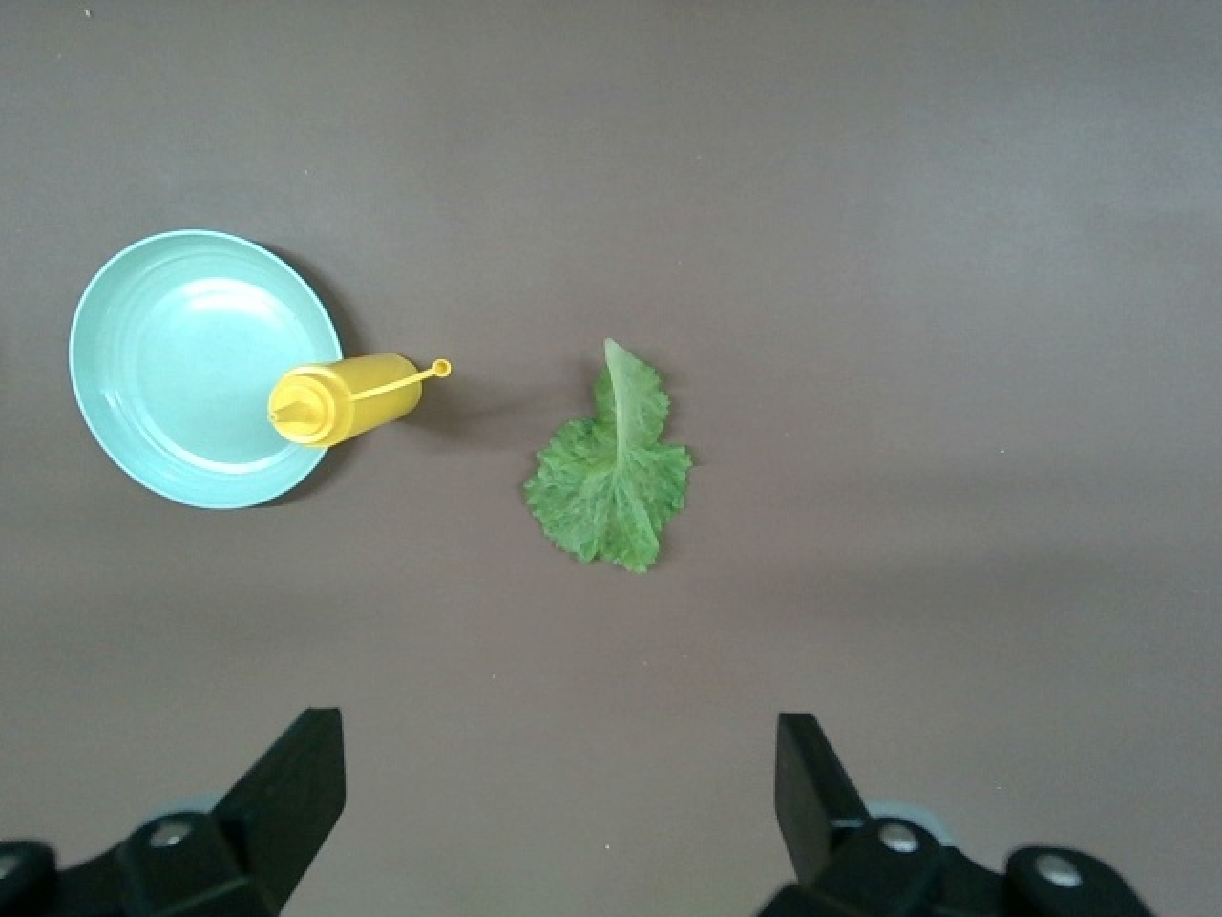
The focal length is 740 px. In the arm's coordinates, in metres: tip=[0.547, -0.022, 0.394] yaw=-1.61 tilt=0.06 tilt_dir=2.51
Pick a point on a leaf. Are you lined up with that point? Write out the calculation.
Leaf: at (604, 491)
Going straight down, the gripper lands at: (612, 458)
Gap right in the picture ~ -0.006 m
Gap up in the picture ~ -0.025 m
Picture right, in the arm's axes = (cos(yaw), sin(yaw)) = (cos(-1.61), sin(-1.61)) = (-0.039, -0.999)
Picture up, in the arm's axes = (-sin(yaw), cos(yaw)) = (0.999, -0.039)
Move = gap right * picture right + gap up * picture up = -0.006 * (-0.039, -0.999) + (-0.025) * (0.999, -0.039) = (-0.025, 0.007) m
Goal = tip + move = (0.547, -0.022) + (-0.025, 0.007) = (0.522, -0.015) m
Length of the move = sqrt((-0.025)**2 + 0.007**2) = 0.026 m
Lined up (within 0.02 m)? 0.026 >= 0.02, so no
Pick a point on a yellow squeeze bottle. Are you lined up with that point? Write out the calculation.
Yellow squeeze bottle: at (325, 402)
Going straight down, the gripper lands at: (612, 458)
Gap right in the picture ~ -0.151 m
Gap up in the picture ~ 0.055 m
Picture right, in the arm's axes = (cos(yaw), sin(yaw)) = (cos(-1.61), sin(-1.61)) = (-0.039, -0.999)
Picture up, in the arm's axes = (-sin(yaw), cos(yaw)) = (0.999, -0.039)
Move = gap right * picture right + gap up * picture up = -0.151 * (-0.039, -0.999) + 0.055 * (0.999, -0.039) = (0.061, 0.149) m
Goal = tip + move = (0.547, -0.022) + (0.061, 0.149) = (0.608, 0.127) m
Length of the move = sqrt(0.061**2 + 0.149**2) = 0.161 m
Lined up (within 0.02 m)? 0.161 >= 0.02, so no
